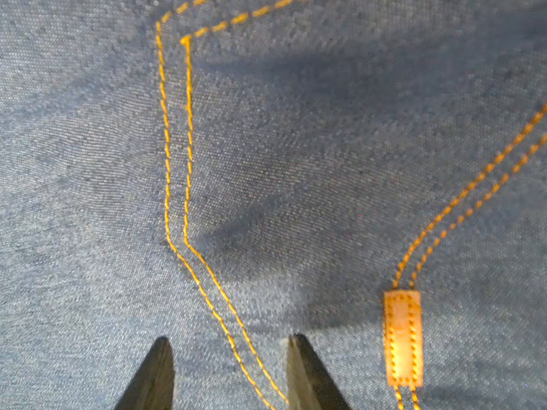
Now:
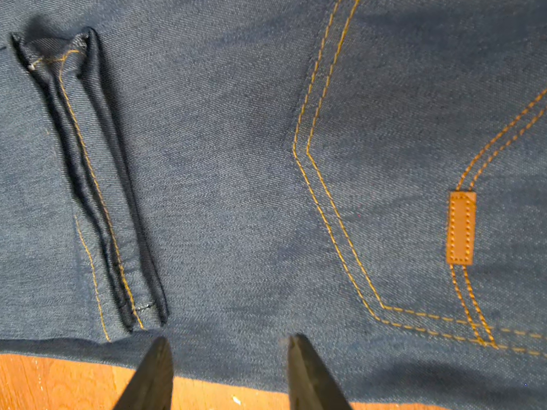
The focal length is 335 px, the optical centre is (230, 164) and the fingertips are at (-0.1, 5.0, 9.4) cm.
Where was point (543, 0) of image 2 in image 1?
[492, 25]
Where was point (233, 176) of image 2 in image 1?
[101, 278]
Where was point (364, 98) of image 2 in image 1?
[248, 170]
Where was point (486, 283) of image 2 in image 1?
out of view
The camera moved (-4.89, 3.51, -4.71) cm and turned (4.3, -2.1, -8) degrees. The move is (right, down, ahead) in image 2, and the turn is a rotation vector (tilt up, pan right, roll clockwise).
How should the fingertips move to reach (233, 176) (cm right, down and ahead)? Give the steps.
Same point in image 1: (101, 278)
Lens distortion: small
With the camera's turn undone = (101, 278) rotated by (-4.3, 2.1, 8) degrees = (95, 286)
Disparity in x = 95 - 233 = -138 px
Pixels from centre = 95 - 230 = -135 px
Depth = (focal length * move right - pixels from centre * move ahead) / disparity = (335 * (-4.89) - (-135) * (-4.71)) / (-138) = (-1638.15 - 635.85) / (-138) = -2274 / (-138) = 16.5 cm
Right of the camera = (x - centre x) * depth / focal length = (233 - 230) * 16.5 / 335 = 0.1 cm
Down from the camera = (y - centre y) * depth / focal length = (176 - 164) * 16.5 / 335 = 0.6 cm
Offset = (right, down, depth) - fingertips = (0.1, 0.6, 16.5) - (-0.1, 5.0, 9.4) = (0.2, -4.4, 7.1) cm
Between the fingers? no
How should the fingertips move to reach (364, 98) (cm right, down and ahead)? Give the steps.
Same point in image 1: (248, 170)
Lens distortion: small
With the camera's turn undone = (248, 170) rotated by (-4.3, 2.1, 8) degrees = (258, 199)
Disparity in x = 258 - 364 = -106 px
Pixels from centre = 258 - 230 = 28 px
Depth = (focal length * move right - pixels from centre * move ahead) / disparity = (335 * (-4.89) - 28 * (-4.71)) / (-106) = (-1638.15 - (-131.88)) / (-106) = -1506.27 / (-106) = 14.2 cm
Right of the camera ~ 5.7 cm
Down from the camera ~ -2.6 cm
Offset = (right, down, depth) - fingertips = (5.7, -2.6, 14.2) - (-0.1, 5.0, 9.4) = (5.8, -7.6, 4.8) cm
Between the fingers? no
